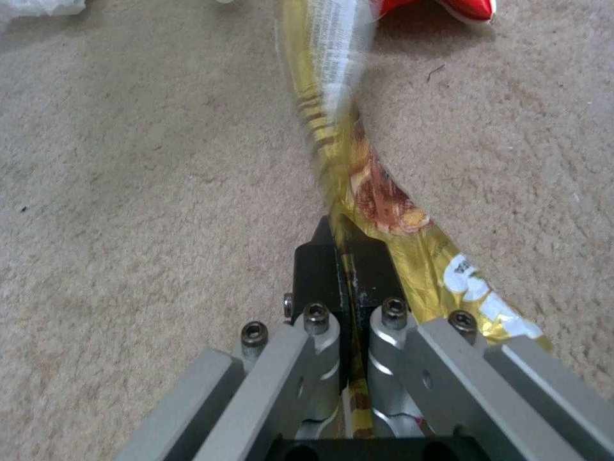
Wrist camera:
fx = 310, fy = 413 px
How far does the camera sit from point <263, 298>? The camera sees point <263, 298> at a depth of 14.0cm.
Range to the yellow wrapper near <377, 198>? From where the picture was taken, the yellow wrapper near <377, 198> is about 15.2cm away.
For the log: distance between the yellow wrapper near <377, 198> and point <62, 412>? The estimated distance from point <62, 412> to the yellow wrapper near <377, 198> is 15.0cm.
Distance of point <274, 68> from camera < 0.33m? Yes.
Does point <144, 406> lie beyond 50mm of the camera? Yes.
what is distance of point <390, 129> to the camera Point <390, 129> sits 18.2cm from the camera.
